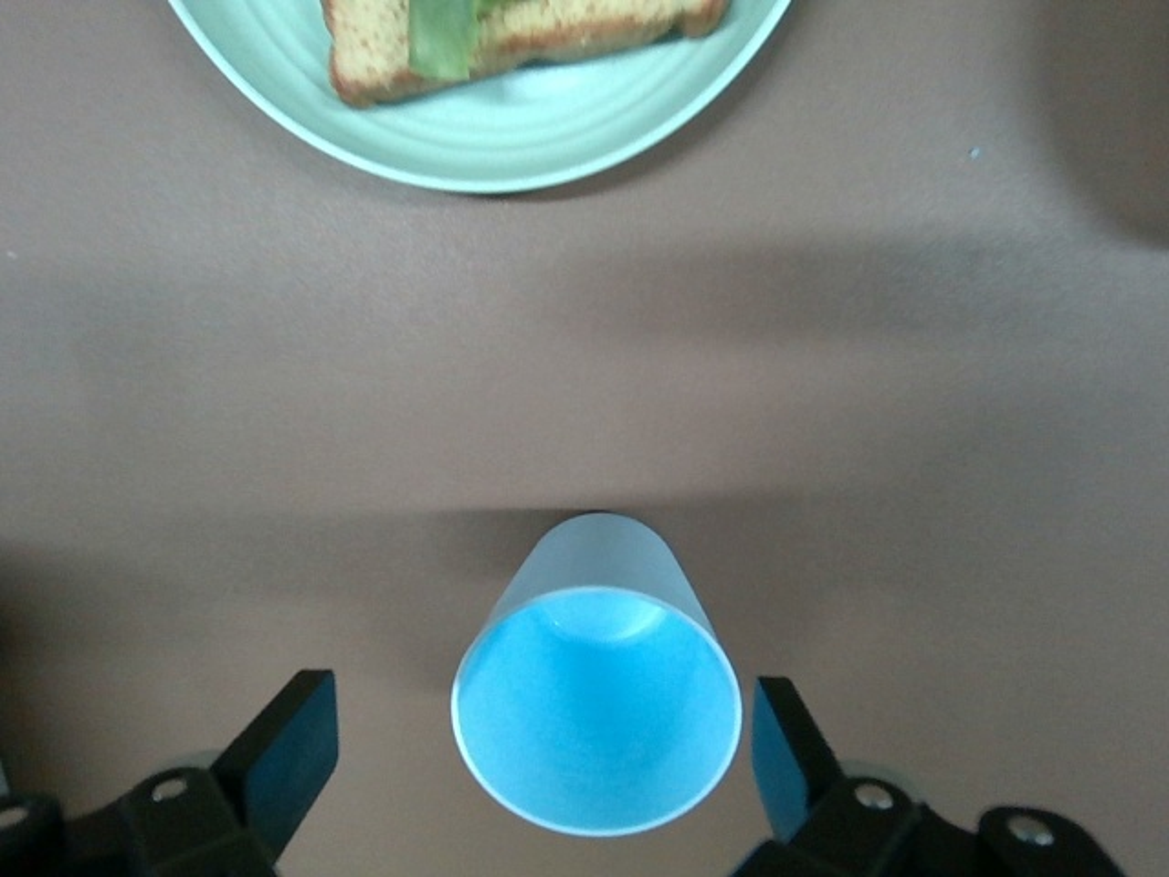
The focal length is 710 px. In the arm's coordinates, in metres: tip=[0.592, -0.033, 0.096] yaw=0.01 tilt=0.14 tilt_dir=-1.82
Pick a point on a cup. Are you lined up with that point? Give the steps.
Cup: pixel (598, 704)
Where the gripper would land: (572, 551)
Offset right in the picture: about 0.010 m
Offset up in the picture: about -0.045 m
Picture right, in the arm's axes = (cos(yaw), sin(yaw)) = (cos(0.01), sin(0.01)) = (1.000, 0.010)
Picture up, in the arm's axes = (-sin(yaw), cos(yaw)) = (-0.010, 1.000)
Move = offset right * picture right + offset up * picture up = 0.010 * (1.000, 0.010) + (-0.045) * (-0.010, 1.000) = (0.010, -0.045) m
Target = tip + move = (0.592, -0.033) + (0.010, -0.045) = (0.602, -0.078) m
Length of the move = sqrt(0.010^2 + (-0.045)^2) = 0.046 m
Lined up (within 0.02 m)? 0.046 >= 0.02, so no
